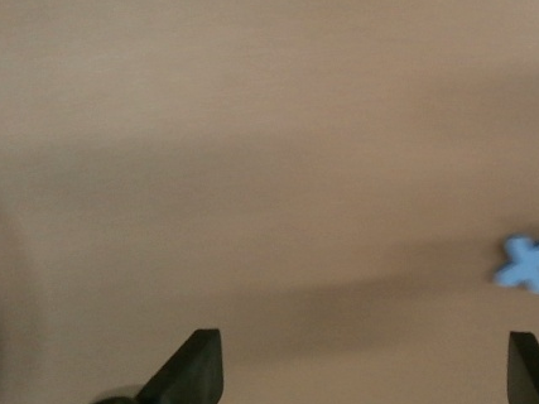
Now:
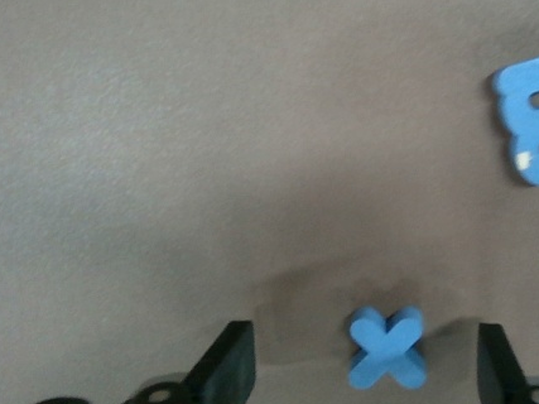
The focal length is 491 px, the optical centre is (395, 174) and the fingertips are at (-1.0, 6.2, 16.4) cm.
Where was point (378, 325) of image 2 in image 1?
[528, 246]
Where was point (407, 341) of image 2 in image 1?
out of view
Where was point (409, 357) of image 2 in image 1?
out of view
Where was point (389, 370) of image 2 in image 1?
[531, 277]
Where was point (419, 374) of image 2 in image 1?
out of view
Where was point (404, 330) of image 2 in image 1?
out of view
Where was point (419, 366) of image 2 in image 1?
out of view
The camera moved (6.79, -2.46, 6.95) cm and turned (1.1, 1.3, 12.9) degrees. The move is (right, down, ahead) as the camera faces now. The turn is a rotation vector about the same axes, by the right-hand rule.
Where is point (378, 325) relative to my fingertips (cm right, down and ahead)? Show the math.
Same point in image 1: (528, 246)
Lens distortion: small
Without the rotation = (528, 246) rotated by (-1.1, -1.3, -12.9) degrees = (530, 225)
Disparity in x = 530 − 378 = 152 px
Pixels from centre = 530 − 395 = 135 px
Depth = (focal length × move right − pixels from centre × move ahead) ÷ disparity = (491 × 6.79 − 135 × 6.95) ÷ 152 = (3333.89 − 938.25) ÷ 152 = 2395.64 ÷ 152 = 15.8 cm
Right of the camera = (x − centre x) × depth ÷ focal length = (378 − 395) × 15.8 ÷ 491 = -0.5 cm
Down from the camera = (y − centre y) × depth ÷ focal length = (325 − 174) × 15.8 ÷ 491 = 4.9 cm
Offset = (right, down, depth) − fingertips = (-0.5, 4.9, 15.8) − (-1.0, 6.2, 16.4) = (0.5, -1.3, -0.6) cm
Is that point where the fingertips would close? maybe
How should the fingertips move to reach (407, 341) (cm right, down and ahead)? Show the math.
Same point in image 1: out of view, so can't triangulate
Depth ≈ 15.1 cm
Right of the camera = (x − centre x) × depth ÷ focal length = (407 − 395) × 15.1 ÷ 491 = 0.4 cm
Down from the camera = (y − centre y) × depth ÷ focal length = (341 − 174) × 15.1 ÷ 491 = 5.1 cm
Offset = (right, down, depth) − fingertips = (0.4, 5.1, 15.1) − (-1.0, 6.2, 16.4) = (1.4, -1.1, -1.3) cm
Is that point where the fingertips would close? maybe
